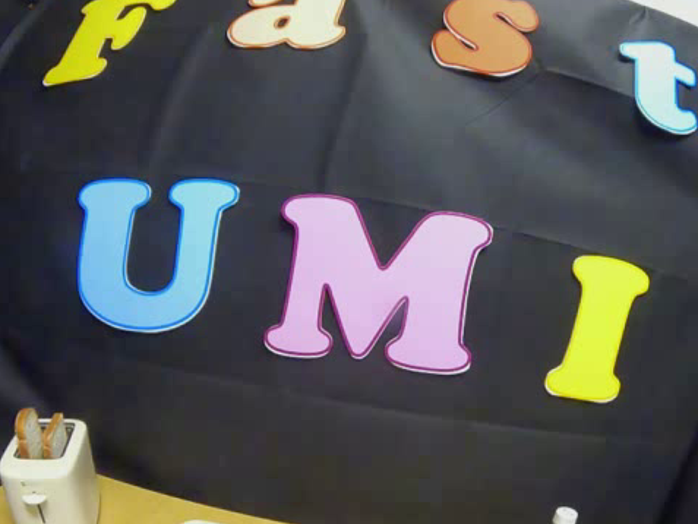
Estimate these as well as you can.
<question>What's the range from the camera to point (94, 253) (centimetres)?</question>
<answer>Maybe 81.8 centimetres.</answer>
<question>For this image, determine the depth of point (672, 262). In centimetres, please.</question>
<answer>The depth is 76.3 centimetres.</answer>
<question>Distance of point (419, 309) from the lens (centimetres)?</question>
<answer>The depth is 79.5 centimetres.</answer>
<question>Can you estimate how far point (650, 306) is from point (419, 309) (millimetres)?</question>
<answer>About 440 millimetres apart.</answer>
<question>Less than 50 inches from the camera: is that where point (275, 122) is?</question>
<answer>Yes</answer>
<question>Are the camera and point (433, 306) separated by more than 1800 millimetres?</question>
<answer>No</answer>
